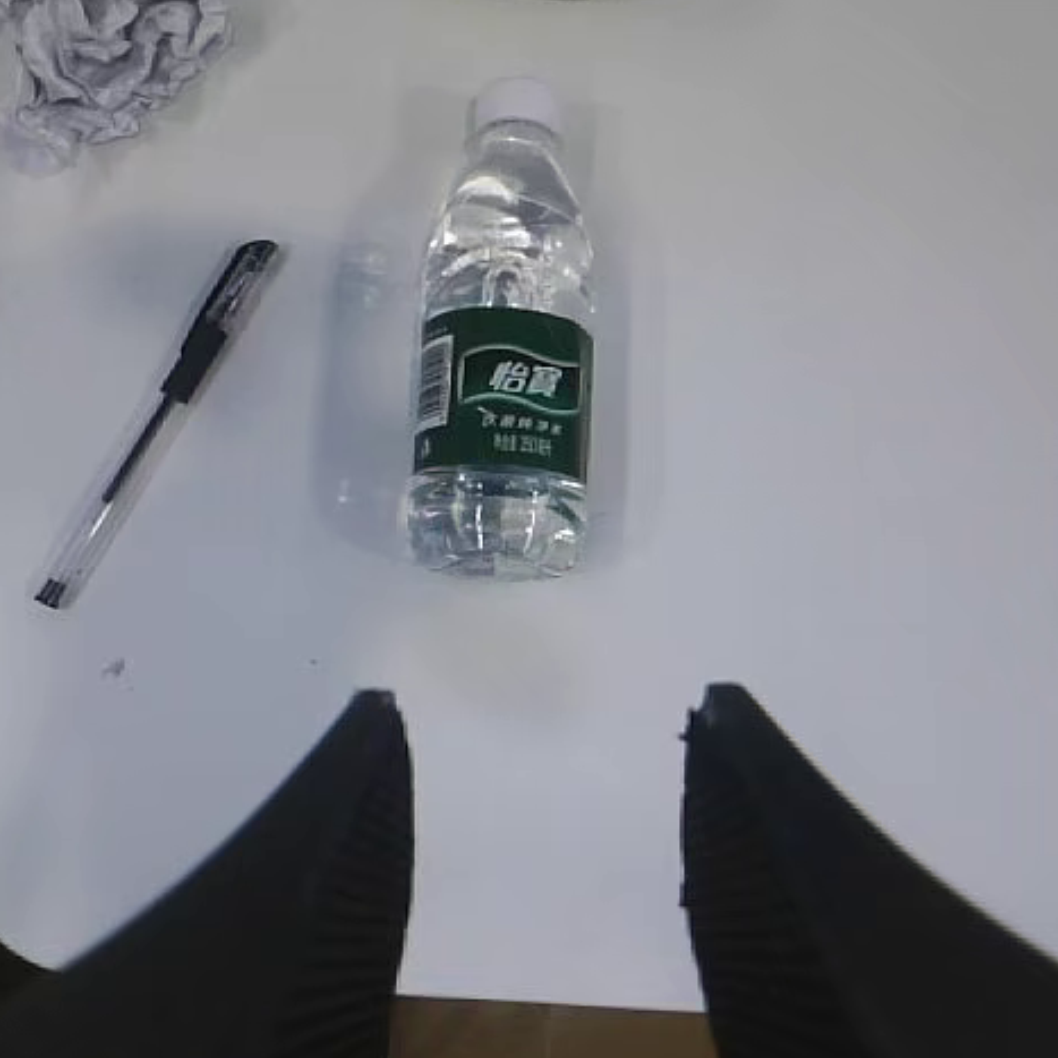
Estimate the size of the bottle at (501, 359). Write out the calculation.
True size ≈ 17.8 cm
Edge pixels: (493, 576), (513, 80)
Apparent size = sqrt((513 - 493)^2 + (576 - 80)^2) = 496 px
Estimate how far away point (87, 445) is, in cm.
39.6
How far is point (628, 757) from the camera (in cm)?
39.3
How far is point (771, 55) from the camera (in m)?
0.463
